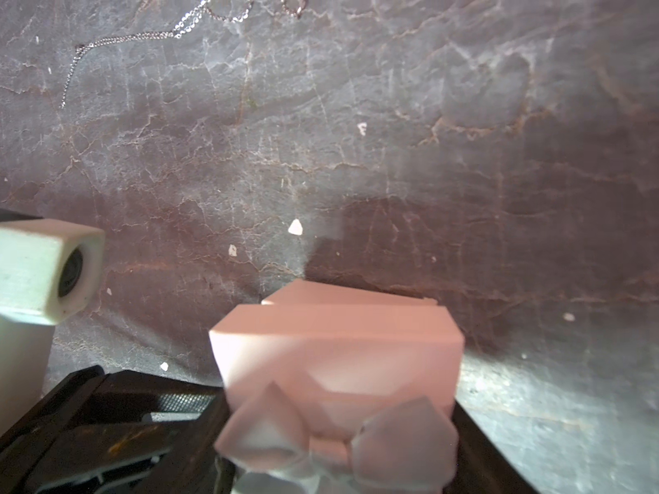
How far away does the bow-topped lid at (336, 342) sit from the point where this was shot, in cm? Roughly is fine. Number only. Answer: 8
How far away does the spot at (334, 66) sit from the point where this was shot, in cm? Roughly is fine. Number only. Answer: 13
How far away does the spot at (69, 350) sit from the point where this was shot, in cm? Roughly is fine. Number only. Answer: 28
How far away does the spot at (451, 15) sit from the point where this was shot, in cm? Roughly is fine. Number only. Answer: 11
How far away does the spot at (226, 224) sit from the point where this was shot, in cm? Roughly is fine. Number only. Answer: 17
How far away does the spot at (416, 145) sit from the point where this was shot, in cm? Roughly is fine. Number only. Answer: 12
